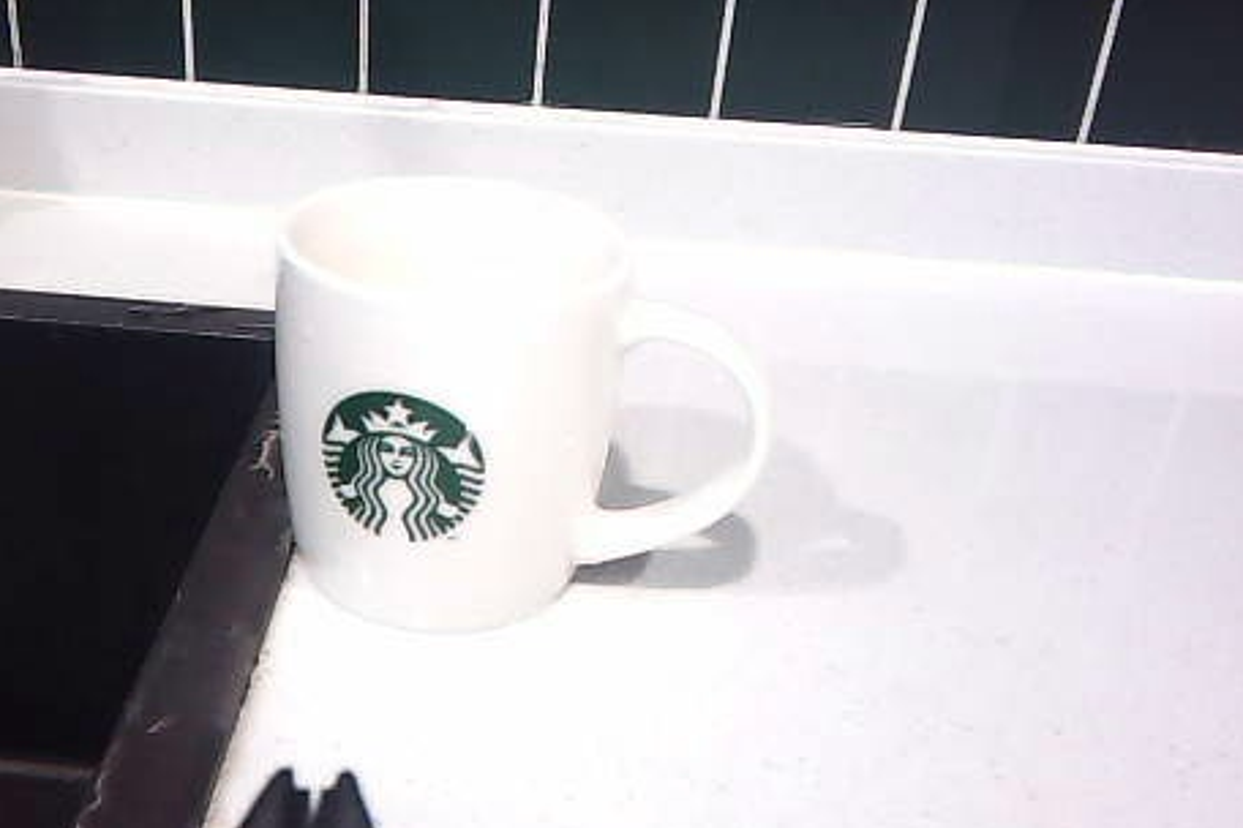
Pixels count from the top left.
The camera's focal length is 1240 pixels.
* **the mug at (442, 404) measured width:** 12 centimetres
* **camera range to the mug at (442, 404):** 27 centimetres
